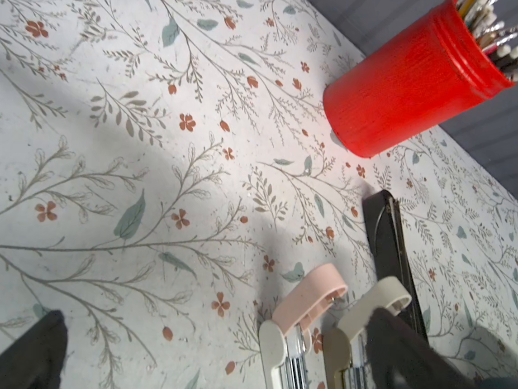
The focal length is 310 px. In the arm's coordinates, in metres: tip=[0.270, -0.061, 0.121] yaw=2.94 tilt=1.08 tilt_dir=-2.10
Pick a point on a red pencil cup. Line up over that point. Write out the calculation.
Red pencil cup: pixel (428, 75)
Where the gripper would land: (116, 335)
Offset right in the picture: about 0.235 m
Offset up in the picture: about 0.200 m
Picture right, in the arm's axes = (cos(yaw), sin(yaw)) = (cos(2.94), sin(2.94)) = (-0.980, 0.200)
Picture up, in the arm's axes = (-sin(yaw), cos(yaw)) = (-0.200, -0.980)
Move = offset right * picture right + offset up * picture up = 0.235 * (-0.980, 0.200) + 0.200 * (-0.200, -0.980) = (-0.270, -0.149) m
Goal = tip + move = (0.270, -0.061) + (-0.270, -0.149) = (0.000, -0.210) m
Distance to move = sqrt((-0.270)^2 + (-0.149)^2) = 0.308 m
Lined up to begin with (within 0.02 m)? 0.308 >= 0.02, so no
